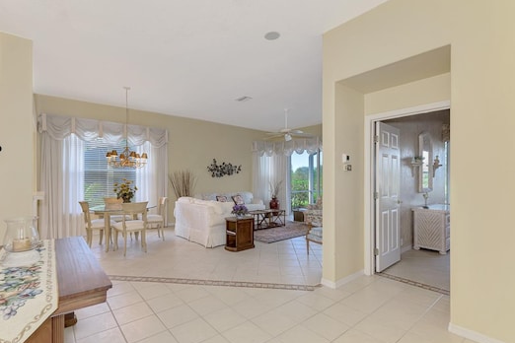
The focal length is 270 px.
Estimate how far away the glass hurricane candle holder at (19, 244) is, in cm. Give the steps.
Endpoints: (22, 216), (22, 266)
Real size ≈ 32.1 cm
Apparent size = 266 - 216 = 50 px
Distance = focal length · real size / apparent size = 270 · 32.1 / 50 = 173.3 cm
